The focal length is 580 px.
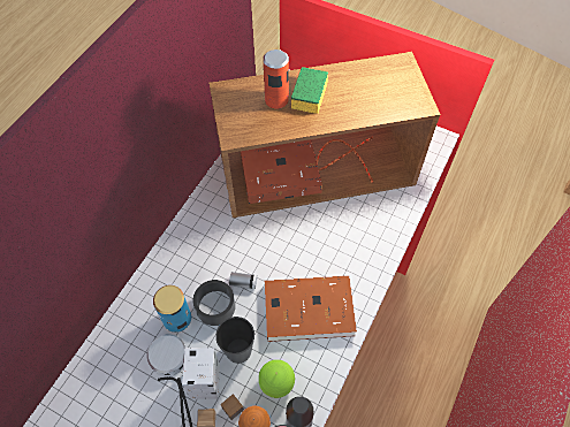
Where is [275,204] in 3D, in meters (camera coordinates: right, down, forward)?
(-0.023, -0.024, 1.481)

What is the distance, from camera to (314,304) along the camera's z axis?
1326 millimetres

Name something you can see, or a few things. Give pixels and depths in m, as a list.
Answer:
- sponge (309,90): 1.262 m
- battery (243,280): 1.355 m

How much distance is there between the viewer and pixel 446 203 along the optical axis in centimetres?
258.6

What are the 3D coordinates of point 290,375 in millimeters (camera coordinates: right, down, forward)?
(12, 335, 1216)

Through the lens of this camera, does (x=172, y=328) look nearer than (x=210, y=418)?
No

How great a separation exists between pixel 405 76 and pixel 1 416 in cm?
121.1

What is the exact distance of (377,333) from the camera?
2.289m

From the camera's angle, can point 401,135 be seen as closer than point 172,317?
No

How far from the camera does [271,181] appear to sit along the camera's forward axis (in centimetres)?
147.1

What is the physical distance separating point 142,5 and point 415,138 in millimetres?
705

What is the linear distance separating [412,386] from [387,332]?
0.220 m

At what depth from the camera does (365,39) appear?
1495mm

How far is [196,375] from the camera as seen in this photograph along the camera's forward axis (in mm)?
1158

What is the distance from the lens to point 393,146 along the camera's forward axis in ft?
5.155

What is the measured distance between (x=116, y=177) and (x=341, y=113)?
1.785 ft

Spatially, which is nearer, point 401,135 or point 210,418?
point 210,418

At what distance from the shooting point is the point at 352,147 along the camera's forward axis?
5.130 feet
